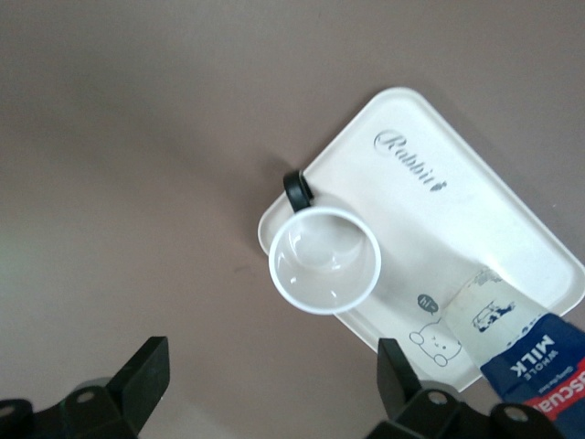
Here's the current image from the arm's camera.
range point (292, 92) to the cup located at (324, 258): 0.176 m
range the milk located at (526, 352) to the tray located at (494, 209): 0.153 m
straight-line distance point (553, 252) to point (340, 386): 0.282 m
measured depth of the tray located at (494, 209): 0.365 m
